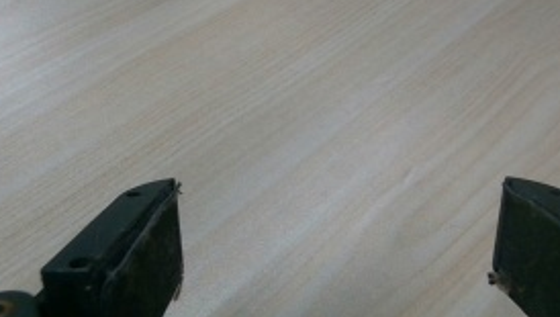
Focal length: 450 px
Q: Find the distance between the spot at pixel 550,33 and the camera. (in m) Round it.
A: 0.19 meters
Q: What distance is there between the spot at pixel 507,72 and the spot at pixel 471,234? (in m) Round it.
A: 0.08 meters
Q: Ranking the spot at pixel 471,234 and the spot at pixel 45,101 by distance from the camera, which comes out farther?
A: The spot at pixel 45,101
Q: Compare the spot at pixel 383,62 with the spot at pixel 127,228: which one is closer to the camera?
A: The spot at pixel 127,228
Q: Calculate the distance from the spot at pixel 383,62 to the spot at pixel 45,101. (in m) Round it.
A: 0.13 meters
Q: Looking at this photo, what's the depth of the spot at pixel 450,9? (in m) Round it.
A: 0.20 meters
